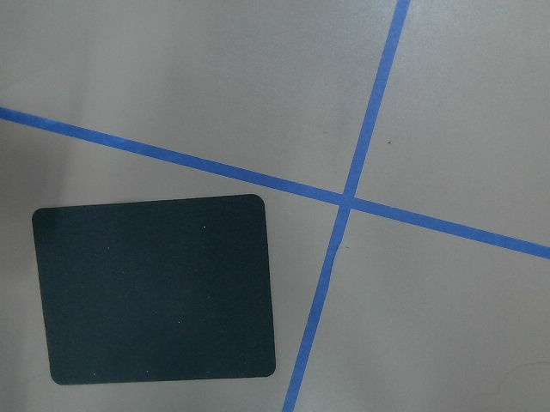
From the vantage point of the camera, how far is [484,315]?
1.127 ft

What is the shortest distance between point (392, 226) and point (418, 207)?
2.7 centimetres

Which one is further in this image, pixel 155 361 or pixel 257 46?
pixel 155 361

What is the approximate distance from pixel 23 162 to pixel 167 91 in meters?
0.143

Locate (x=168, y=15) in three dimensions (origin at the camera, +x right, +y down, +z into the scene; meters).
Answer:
(-0.089, -0.159, 0.331)

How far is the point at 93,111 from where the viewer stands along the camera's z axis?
34.2 centimetres

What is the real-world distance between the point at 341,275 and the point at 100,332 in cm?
22.3

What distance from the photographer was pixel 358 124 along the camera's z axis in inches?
13.12

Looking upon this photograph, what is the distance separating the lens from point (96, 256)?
353 millimetres

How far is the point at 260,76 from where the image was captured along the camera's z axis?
0.333m

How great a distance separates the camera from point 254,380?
35.8cm

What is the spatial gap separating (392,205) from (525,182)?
0.112m

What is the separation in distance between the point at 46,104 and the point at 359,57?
0.270 meters

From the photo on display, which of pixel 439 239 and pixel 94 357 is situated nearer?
pixel 439 239

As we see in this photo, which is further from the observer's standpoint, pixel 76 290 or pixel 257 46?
pixel 76 290

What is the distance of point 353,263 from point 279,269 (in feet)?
0.212

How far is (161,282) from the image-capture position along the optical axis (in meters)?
0.352

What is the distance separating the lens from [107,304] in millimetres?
356

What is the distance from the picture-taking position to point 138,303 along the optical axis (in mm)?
355

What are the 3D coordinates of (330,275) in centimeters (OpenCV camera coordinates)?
(4.8, 6.2, 34.6)

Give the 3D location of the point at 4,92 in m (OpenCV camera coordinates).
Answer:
(-0.235, -0.098, 0.343)
